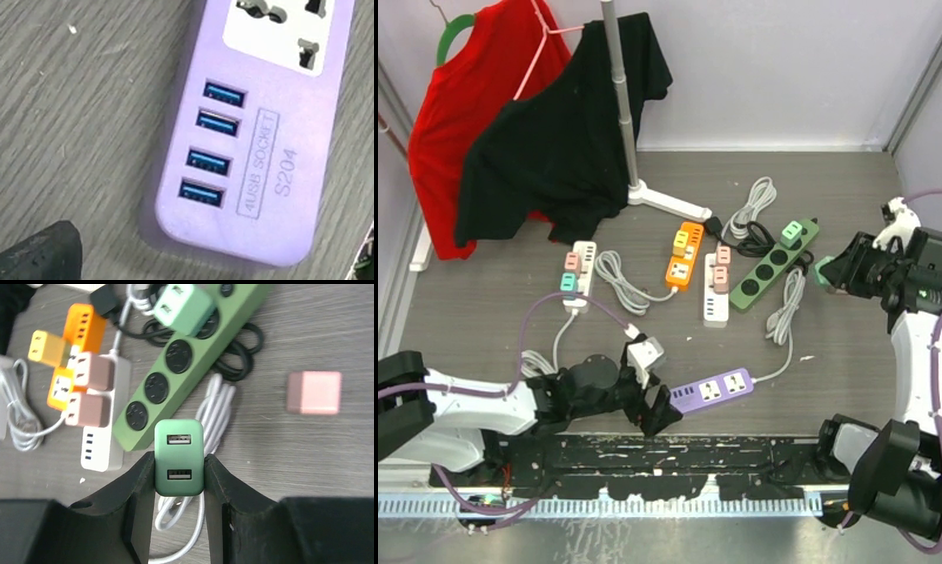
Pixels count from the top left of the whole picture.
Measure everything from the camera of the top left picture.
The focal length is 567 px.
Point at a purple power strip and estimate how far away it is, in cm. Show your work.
Location: (268, 75)
Edges: (196, 36), (343, 63)
Apparent span = √((343 - 196)² + (63 - 36)²) = 149 px
Physical span ≈ 4.8 cm
Distance from the camera = focal length · physical span / apparent span = 567 · 4.8 / 149 = 18.3 cm
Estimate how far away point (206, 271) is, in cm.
18.7
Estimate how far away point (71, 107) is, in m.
0.184
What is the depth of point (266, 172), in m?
0.167
